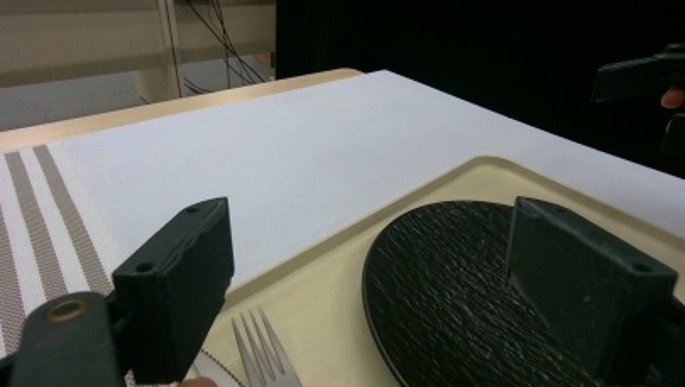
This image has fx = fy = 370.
- Please compare the surface at (405, 311) and the surface at (306, 16) and say which is nearer to the camera.
- The surface at (405, 311).
- Distance of the surface at (109, 261) from the lens?
- 10.3 in.
- Quick sanity check: the surface at (609, 142) more than 10 in out from the camera? Write 1 for yes and 0 for no.
- 1
